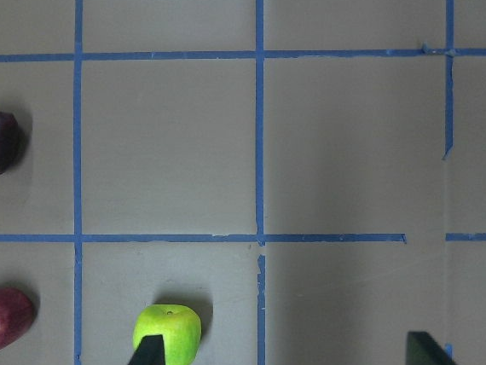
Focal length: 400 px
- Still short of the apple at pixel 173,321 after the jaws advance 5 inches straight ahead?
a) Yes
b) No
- a)
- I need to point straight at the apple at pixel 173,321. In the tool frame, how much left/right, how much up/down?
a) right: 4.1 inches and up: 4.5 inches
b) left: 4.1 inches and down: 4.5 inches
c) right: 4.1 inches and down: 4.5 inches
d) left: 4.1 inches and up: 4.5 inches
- b)
